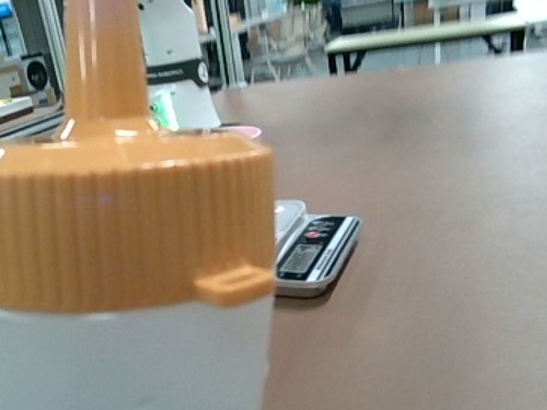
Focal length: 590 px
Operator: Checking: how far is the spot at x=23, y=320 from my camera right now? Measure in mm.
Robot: approximately 73 mm
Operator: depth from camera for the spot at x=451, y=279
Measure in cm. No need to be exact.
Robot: approximately 48 cm
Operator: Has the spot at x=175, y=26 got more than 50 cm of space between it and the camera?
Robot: yep
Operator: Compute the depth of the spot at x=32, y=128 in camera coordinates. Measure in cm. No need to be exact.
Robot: approximately 179 cm
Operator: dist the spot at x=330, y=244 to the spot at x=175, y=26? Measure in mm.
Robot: approximately 696 mm
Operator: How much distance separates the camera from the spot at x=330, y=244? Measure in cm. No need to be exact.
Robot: approximately 52 cm
